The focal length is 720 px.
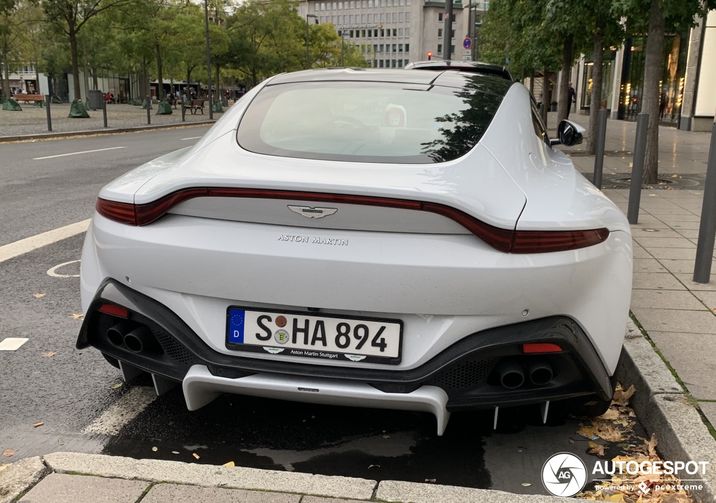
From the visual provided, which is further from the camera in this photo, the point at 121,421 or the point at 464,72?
the point at 464,72

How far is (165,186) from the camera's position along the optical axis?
257 centimetres

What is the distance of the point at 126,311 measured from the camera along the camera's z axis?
2650mm

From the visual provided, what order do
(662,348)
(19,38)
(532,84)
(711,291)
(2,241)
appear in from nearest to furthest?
(662,348), (711,291), (2,241), (532,84), (19,38)

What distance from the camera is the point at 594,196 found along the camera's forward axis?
114 inches

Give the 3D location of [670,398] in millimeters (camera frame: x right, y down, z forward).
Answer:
(1298, 608, 2986)

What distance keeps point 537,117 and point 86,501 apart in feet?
9.53

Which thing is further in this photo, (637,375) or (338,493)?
(637,375)

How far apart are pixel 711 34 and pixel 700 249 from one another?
2370 cm

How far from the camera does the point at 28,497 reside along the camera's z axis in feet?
7.39

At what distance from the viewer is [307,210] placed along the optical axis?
7.89 feet

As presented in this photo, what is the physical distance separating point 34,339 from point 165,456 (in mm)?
1706

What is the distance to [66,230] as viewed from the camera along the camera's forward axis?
22.9 feet

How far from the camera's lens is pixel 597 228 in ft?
8.37

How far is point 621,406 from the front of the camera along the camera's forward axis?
3271mm

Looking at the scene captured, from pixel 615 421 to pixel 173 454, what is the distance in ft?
6.08

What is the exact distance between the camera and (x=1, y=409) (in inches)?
125

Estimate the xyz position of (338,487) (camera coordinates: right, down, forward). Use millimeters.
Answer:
(-64, 759, 2320)

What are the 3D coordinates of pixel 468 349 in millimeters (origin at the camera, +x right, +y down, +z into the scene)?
(368, 326, 2400)

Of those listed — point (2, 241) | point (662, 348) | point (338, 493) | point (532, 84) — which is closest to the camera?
point (338, 493)

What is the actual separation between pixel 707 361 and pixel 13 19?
2240 inches

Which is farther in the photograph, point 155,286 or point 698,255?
point 698,255

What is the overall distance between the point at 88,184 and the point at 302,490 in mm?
9010
